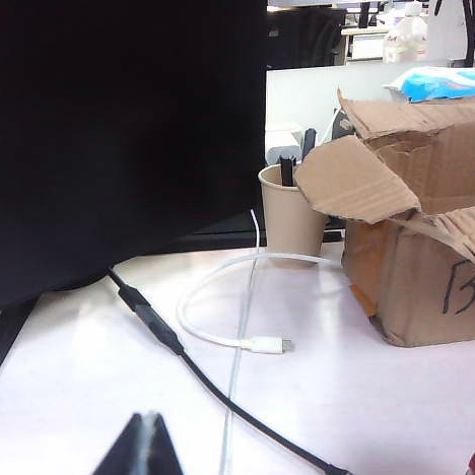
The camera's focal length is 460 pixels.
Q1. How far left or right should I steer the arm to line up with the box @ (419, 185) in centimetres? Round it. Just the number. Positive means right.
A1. 20

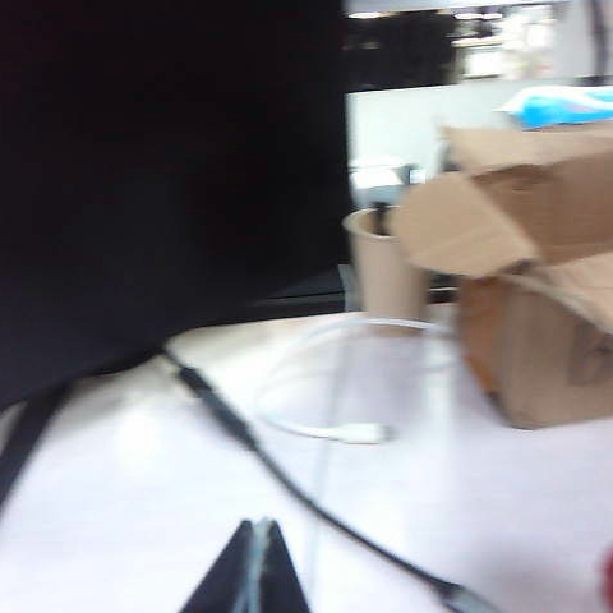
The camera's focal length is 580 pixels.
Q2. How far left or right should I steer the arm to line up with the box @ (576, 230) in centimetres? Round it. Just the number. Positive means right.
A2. 19

